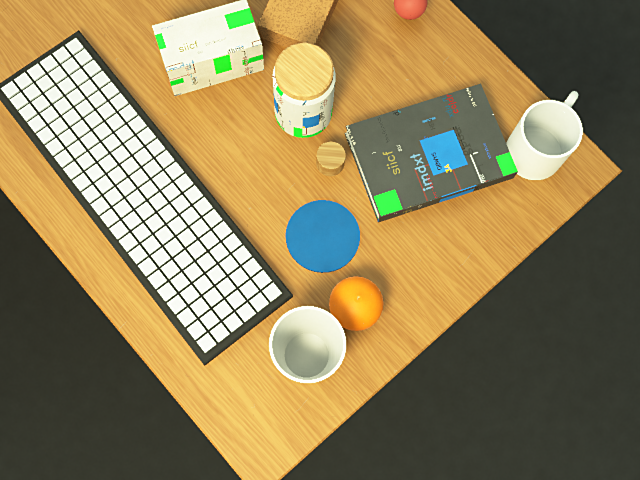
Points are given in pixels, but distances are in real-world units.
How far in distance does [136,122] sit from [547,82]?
999mm

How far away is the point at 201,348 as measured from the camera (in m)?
1.006

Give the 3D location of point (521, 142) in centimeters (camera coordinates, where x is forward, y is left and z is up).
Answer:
(102.2, -23.4, 11.3)

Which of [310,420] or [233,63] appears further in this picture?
[233,63]

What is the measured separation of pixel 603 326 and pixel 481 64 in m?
0.733

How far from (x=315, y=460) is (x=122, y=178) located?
739 millimetres

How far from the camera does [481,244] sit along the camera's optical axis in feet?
3.480

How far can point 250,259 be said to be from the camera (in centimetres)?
103.4

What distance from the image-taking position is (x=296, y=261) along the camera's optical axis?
3.434 ft

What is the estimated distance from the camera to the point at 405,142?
3.498 ft

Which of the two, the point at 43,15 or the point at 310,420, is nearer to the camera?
the point at 310,420

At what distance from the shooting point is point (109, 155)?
105.9 centimetres

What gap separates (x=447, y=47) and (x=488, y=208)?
0.219m

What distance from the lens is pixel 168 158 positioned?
1060 millimetres

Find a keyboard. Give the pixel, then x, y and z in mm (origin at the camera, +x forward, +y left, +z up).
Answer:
(143, 197), at (1050, 211, 51)

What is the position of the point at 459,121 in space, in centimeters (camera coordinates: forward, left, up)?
(107.5, -17.0, 14.5)

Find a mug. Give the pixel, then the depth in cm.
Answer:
(546, 136), 109.4 cm

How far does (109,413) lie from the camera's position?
158.8 cm
